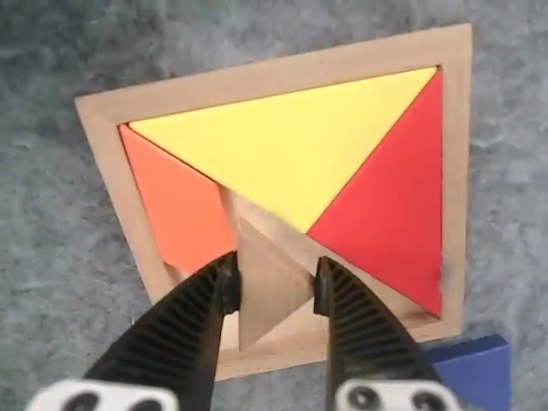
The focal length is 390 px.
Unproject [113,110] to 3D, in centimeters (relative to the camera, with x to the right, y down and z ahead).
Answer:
(-5.0, -2.9, 12.5)

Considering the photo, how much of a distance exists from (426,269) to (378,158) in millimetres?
56

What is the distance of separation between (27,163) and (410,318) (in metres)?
0.167

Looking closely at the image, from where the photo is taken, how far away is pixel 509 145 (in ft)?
0.506

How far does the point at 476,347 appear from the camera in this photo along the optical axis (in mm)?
187

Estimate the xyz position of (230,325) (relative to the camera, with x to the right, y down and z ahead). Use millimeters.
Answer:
(-17, 54, 169)

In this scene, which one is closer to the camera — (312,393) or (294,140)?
(294,140)

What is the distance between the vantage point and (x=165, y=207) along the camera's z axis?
0.141 m

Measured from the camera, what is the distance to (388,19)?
0.132m

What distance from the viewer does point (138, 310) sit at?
6.50 inches

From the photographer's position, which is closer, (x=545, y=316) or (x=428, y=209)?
(x=428, y=209)

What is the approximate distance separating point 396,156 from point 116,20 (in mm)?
105

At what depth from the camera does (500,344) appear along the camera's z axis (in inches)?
7.35

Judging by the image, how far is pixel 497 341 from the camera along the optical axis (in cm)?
18.8

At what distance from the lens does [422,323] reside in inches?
6.99

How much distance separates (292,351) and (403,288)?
0.056 meters

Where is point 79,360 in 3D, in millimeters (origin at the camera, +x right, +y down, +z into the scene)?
(-84, 70, 172)

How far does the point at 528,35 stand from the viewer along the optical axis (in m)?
0.139

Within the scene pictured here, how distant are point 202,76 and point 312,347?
122 mm
